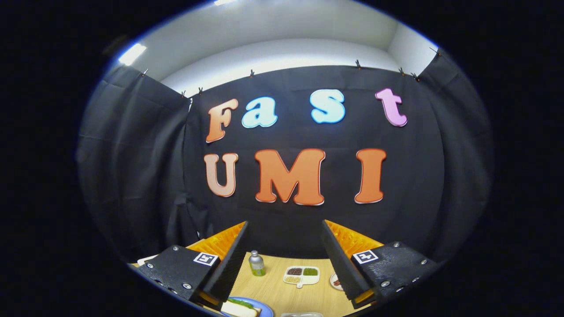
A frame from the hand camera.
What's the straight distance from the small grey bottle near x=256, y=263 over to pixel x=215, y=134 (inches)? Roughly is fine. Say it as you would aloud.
thirty-six inches
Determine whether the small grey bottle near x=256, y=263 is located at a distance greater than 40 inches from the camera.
no
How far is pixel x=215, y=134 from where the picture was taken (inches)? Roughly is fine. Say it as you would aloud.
thirty-six inches
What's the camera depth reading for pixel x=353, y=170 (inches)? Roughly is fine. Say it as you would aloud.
twenty-five inches
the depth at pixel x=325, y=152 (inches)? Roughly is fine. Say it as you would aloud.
twenty-six inches
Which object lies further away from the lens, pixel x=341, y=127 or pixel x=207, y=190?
pixel x=207, y=190
